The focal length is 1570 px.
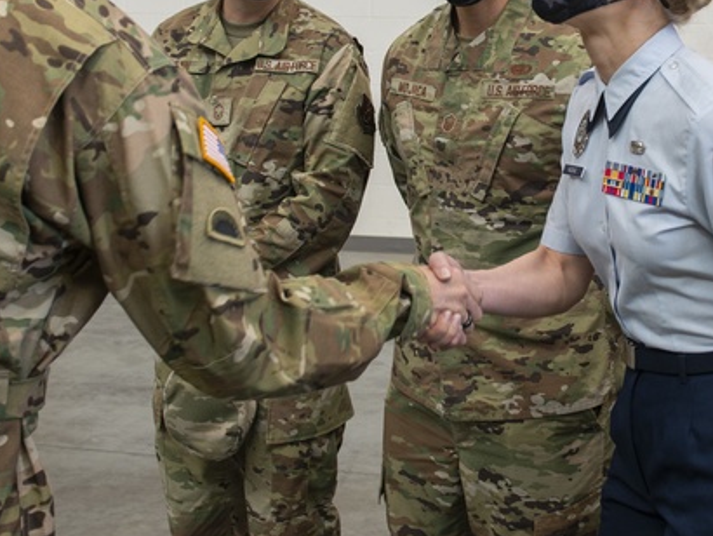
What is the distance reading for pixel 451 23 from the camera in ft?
9.32

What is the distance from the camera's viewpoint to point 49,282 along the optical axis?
1730 millimetres

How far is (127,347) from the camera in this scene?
7.33 meters

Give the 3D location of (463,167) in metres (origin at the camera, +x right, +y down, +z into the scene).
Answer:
(0.18, -0.17, 2.71)

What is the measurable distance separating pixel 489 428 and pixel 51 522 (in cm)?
102

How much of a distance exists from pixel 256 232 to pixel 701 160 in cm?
117

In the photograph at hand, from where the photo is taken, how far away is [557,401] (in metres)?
2.61

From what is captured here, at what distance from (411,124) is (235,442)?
68cm

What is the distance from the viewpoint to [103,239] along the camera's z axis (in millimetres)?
1672

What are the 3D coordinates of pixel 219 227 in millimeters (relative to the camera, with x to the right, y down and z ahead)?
(-149, -45, 1717)

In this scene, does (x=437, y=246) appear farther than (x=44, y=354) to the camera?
Yes

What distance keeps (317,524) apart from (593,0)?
1279mm

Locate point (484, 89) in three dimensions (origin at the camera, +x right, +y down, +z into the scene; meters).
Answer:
(0.22, -0.31, 2.70)

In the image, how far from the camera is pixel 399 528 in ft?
9.16

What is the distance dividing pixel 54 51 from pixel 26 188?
0.48 ft

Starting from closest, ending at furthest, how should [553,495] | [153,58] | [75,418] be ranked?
[153,58]
[553,495]
[75,418]

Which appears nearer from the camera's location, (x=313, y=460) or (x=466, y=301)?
(x=466, y=301)

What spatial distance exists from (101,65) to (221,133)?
55.2 inches

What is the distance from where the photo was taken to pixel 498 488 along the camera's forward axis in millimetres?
2634

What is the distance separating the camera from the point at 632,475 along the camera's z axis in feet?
6.87

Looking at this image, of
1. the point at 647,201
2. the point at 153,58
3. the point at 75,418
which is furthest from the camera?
the point at 75,418

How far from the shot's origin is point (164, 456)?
3037mm

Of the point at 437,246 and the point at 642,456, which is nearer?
the point at 642,456
